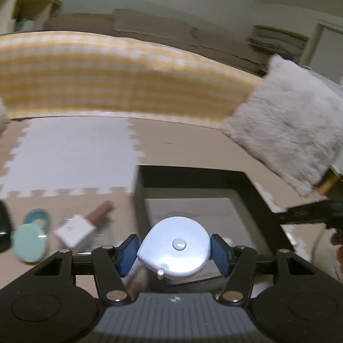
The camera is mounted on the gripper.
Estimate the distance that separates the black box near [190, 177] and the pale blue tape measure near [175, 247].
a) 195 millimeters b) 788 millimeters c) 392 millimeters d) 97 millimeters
a)
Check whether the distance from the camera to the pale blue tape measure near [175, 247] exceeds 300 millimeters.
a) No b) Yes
a)
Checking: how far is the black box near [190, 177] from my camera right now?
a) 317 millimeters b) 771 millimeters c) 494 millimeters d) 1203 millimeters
a)
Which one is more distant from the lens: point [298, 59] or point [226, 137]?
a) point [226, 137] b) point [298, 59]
b)
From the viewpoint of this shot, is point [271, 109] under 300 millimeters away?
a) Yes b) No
b)
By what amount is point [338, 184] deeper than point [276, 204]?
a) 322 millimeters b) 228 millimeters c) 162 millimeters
c)
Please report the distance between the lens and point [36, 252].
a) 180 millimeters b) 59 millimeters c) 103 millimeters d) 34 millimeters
a)
